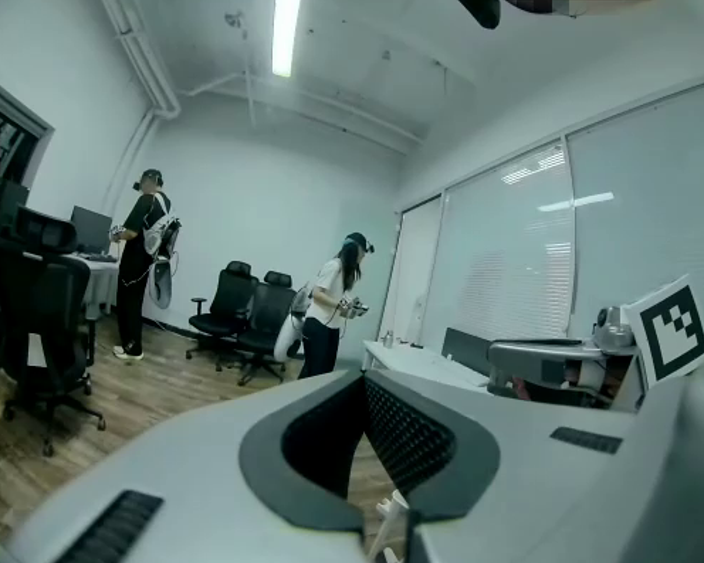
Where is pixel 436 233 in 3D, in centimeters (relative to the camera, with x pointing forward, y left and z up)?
(206.8, -87.0, 49.4)

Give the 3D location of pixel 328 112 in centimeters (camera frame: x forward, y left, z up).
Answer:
(252.9, 37.0, 239.5)

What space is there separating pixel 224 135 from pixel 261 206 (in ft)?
4.007

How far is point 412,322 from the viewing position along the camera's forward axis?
88.96 inches

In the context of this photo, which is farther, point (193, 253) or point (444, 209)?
point (193, 253)

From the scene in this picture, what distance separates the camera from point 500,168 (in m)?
1.379

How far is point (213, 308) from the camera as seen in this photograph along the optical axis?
2379 millimetres

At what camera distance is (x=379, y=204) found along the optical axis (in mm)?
3059

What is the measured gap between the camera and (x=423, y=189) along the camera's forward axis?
2465mm

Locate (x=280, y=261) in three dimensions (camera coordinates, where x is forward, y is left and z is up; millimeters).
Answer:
(2735, 939, 253)

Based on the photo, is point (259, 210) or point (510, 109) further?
point (259, 210)

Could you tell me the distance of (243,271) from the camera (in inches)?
98.72

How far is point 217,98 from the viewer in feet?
7.465

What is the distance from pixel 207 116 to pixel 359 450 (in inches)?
168.89

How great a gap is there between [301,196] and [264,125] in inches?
48.88

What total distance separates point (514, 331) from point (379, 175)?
9.281 feet

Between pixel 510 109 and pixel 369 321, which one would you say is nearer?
pixel 510 109

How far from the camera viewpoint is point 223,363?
7.184ft

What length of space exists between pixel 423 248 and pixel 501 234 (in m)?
1.028

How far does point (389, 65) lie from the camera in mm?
1757

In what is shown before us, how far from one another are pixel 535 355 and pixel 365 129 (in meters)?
3.450
